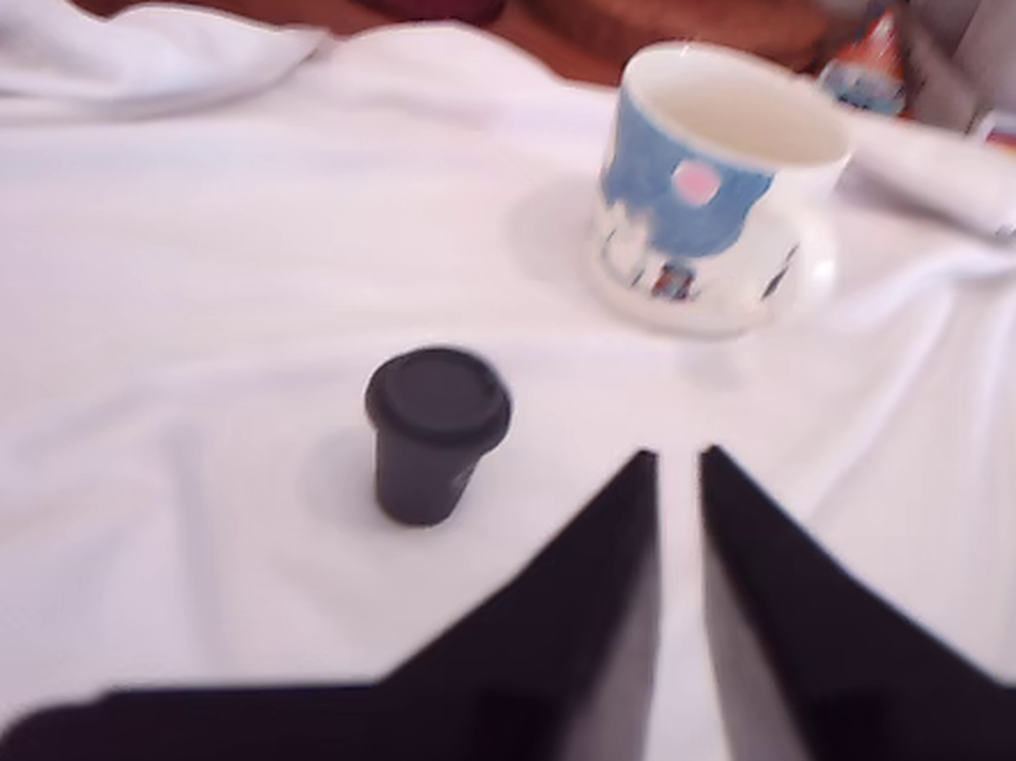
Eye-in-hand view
| distant one of the white cloth near x=166, y=267, the grey coffee capsule near x=435, y=431 | white cloth |
| the grey coffee capsule near x=435, y=431 span across (centimeters) | 3.3 |
| depth at the blue coffee cup near x=709, y=185 (centimeters) | 32.9 |
| spatial distance the white cloth near x=166, y=267 to the blue coffee cup near x=709, y=185 (centimeters) | 17.4 |
